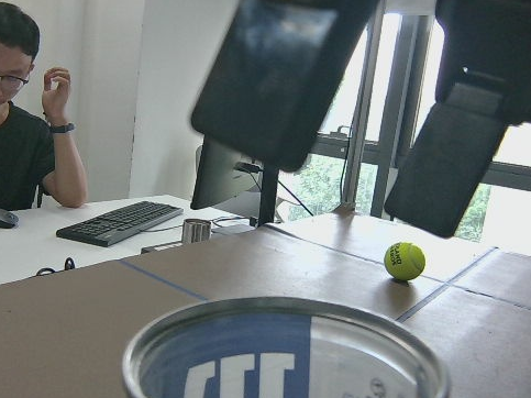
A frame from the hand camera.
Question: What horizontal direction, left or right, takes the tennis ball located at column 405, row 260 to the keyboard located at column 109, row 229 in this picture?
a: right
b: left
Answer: b

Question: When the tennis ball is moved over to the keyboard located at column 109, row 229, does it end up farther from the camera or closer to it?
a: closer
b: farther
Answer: b

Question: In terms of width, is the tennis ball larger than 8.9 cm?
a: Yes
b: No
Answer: b

